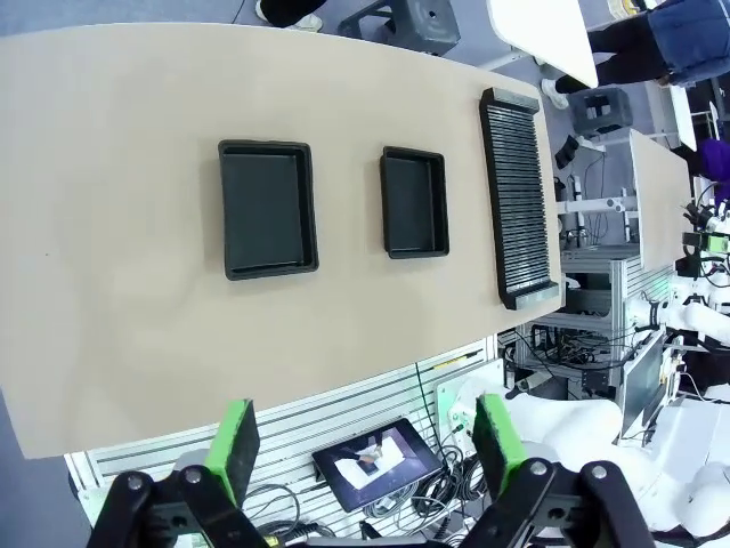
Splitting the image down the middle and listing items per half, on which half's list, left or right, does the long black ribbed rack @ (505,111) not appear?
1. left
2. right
1
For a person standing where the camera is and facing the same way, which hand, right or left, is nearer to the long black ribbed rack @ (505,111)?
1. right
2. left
1
